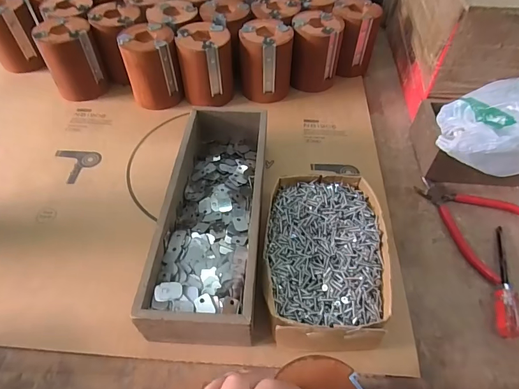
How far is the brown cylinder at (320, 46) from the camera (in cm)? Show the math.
Opposite edges: (318, 10), (316, 92)
Physical size ≈ 13.3 cm
Size in pixels = √((318 − 316)² + (92 − 10)²) = 82 px
Focal length ≈ 360 px
Distance from the camera = focal length × physical size / size in pixels = 360 × 13.3 / 82 = 58.4 cm
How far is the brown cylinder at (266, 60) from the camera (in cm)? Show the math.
Opposite edges: (266, 19), (266, 103)
Physical size ≈ 13.2 cm
Size in pixels = 103 − 19 = 84 px
Distance from the camera = focal length × physical size / size in pixels = 360 × 13.2 / 84 = 56.6 cm
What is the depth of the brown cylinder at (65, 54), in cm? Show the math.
Opposite edges: (56, 17), (83, 101)
Physical size ≈ 13.6 cm
Size in pixels = √((83 − 56)² + (101 − 17)²) = 88 px
Distance from the camera = focal length × physical size / size in pixels = 360 × 13.6 / 88 = 55.6 cm
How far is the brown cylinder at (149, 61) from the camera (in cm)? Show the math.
Opposite edges: (142, 23), (157, 110)
Physical size ≈ 13.5 cm
Size in pixels = √((157 − 142)² + (110 − 23)²) = 88 px
Distance from the camera = focal length × physical size / size in pixels = 360 × 13.5 / 88 = 55.2 cm
